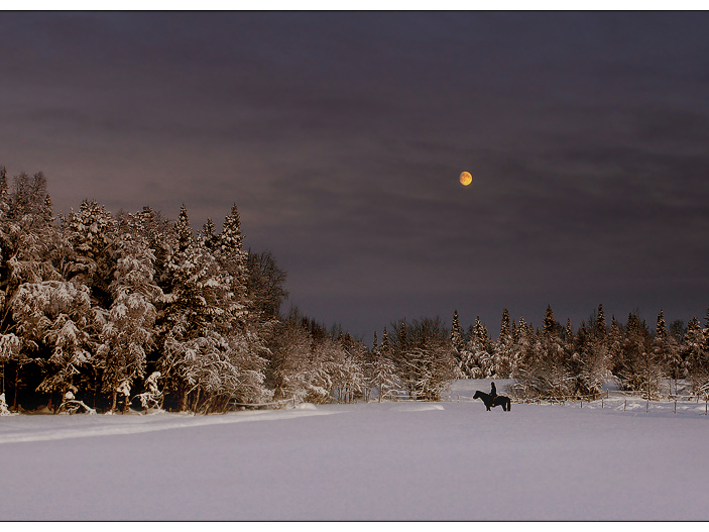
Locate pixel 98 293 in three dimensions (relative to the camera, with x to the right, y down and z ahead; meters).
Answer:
(-17.83, 1.90, 48.34)

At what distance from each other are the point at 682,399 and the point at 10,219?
231 feet

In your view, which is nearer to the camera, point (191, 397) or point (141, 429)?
point (141, 429)

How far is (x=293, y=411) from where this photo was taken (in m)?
52.2

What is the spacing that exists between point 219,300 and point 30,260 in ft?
42.1

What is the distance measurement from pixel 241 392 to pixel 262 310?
1104 cm

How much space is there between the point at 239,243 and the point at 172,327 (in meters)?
13.9

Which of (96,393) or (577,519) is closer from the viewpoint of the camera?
(577,519)

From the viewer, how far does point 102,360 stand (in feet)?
143

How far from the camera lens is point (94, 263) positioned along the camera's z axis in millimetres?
45856

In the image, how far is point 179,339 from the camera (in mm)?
47268

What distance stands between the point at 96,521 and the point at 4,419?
28196 millimetres

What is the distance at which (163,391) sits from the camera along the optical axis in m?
47.5

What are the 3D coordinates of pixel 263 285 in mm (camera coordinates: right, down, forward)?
(-7720, 1625, 59929)

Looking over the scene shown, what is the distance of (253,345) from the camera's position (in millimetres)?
52759

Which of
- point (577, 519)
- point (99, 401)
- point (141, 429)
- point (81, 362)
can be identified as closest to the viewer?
point (577, 519)

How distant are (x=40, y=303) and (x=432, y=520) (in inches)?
1388

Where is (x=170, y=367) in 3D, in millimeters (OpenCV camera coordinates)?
(-12060, 6689, 45993)

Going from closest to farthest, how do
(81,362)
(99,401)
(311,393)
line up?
(81,362) < (99,401) < (311,393)

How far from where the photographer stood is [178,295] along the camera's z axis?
154 feet

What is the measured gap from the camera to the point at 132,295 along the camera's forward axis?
1699 inches

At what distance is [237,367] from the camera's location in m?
49.7
